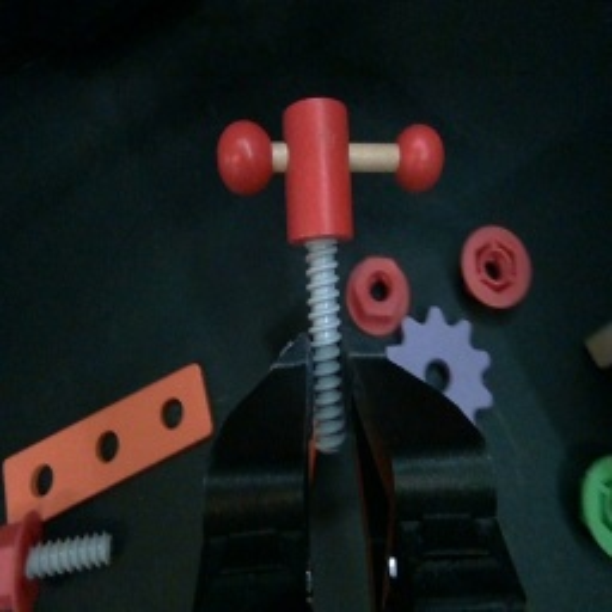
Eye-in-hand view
Is an orange perforated bar in the frame? (Y/N) -> Y
Locate a pale gear with one point. -> (438, 359)
From the camera's point of view, is the surface at (247, 27) more than 60 cm away? (Y/N) -> N
What's the camera depth reading for the surface at (125, 65) (cm)? Digits only. -> 27.4
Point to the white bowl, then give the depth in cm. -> not found
